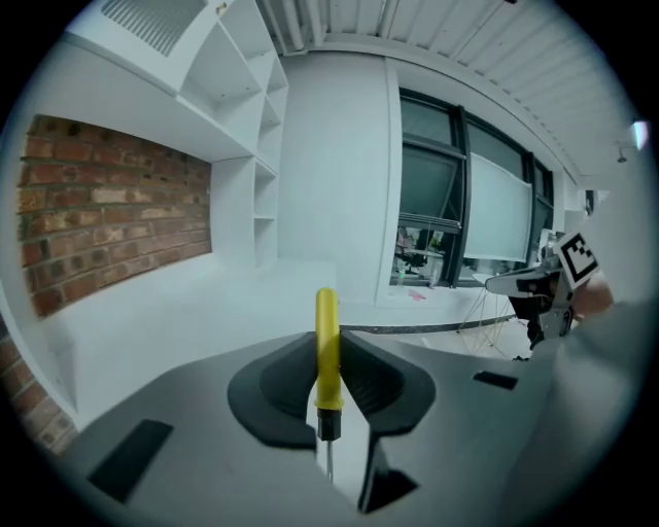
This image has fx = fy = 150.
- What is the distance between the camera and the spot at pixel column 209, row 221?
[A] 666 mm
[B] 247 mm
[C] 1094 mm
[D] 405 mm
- A
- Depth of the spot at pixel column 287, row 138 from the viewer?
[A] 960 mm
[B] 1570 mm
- A
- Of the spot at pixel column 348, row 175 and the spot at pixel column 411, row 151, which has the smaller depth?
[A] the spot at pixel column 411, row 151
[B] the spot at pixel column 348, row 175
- B
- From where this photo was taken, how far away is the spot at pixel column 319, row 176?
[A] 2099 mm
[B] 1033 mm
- B
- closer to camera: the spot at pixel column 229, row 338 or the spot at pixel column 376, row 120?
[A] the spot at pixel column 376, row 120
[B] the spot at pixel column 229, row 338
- B
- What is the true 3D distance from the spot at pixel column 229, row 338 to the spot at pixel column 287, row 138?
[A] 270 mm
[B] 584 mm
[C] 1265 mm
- C
